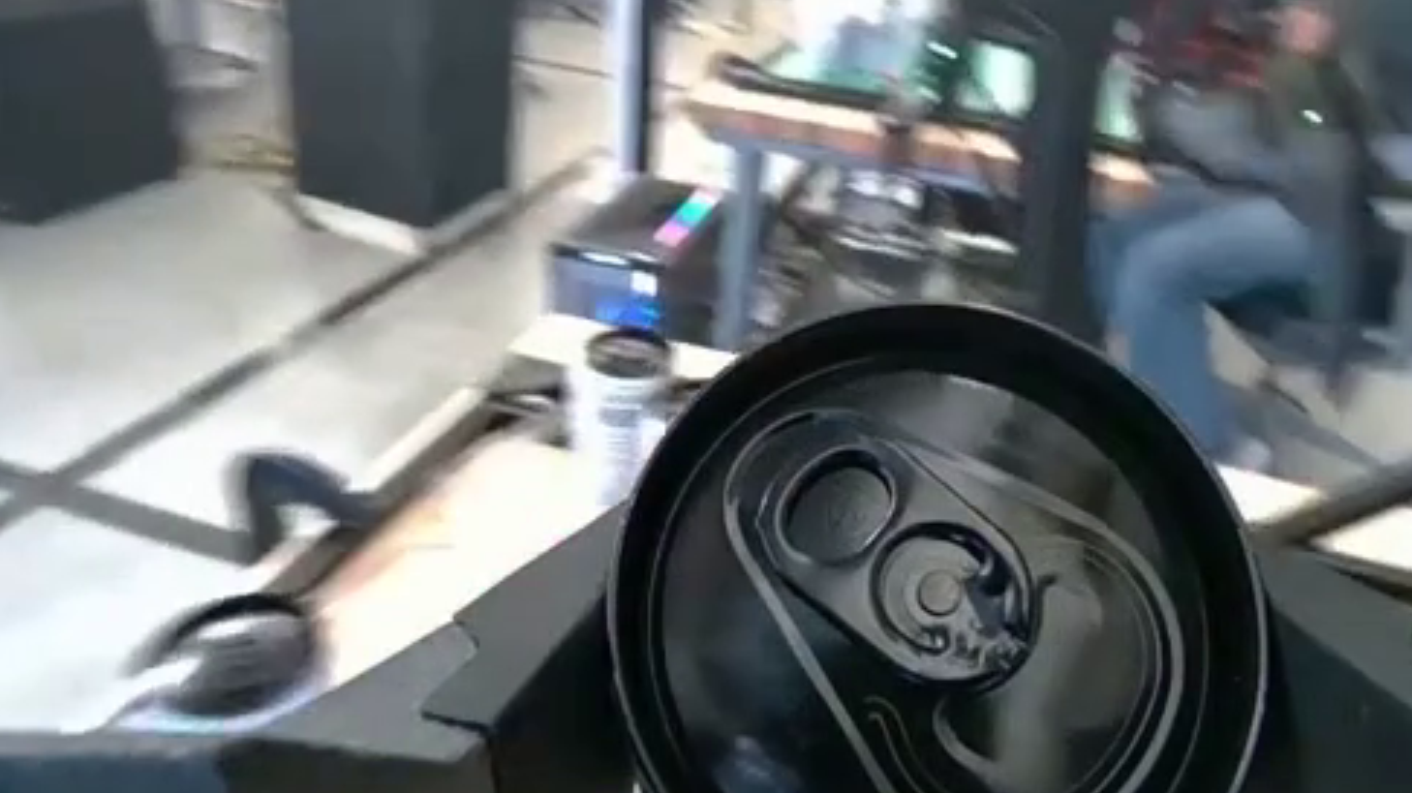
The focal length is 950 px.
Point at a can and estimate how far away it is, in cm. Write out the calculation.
Location: (626, 373)
Endpoints: (590, 471), (636, 330)
Span in pixels = √((636 − 590)² + (471 − 330)²) = 148 px
True span ≈ 8.0 cm
Depth = focal length × true span ÷ span in pixels = 950 × 8.0 ÷ 148 = 51.4 cm
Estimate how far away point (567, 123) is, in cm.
407.0
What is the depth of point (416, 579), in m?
0.56
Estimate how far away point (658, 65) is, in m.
3.21
